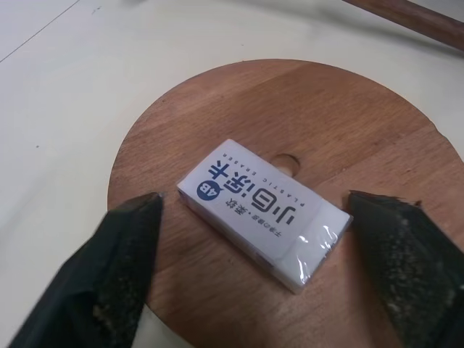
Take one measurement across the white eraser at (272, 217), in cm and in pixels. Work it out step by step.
Actual span ≈ 5.2 cm
Edge pixels: (200, 163), (325, 257)
Apparent span = √((325 − 200)² + (257 − 163)²) = 156 px
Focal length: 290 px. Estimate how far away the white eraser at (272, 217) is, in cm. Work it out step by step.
Depth = focal length × actual span / apparent span = 290 × 5.2 / 156 = 9.7 cm
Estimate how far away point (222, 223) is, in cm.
9.2
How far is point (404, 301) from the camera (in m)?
0.071
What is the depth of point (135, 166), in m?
0.120
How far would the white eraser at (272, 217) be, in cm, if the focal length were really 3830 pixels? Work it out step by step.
Depth = focal length × actual span / apparent span = 3830 × 5.2 / 156 = 127.7 cm
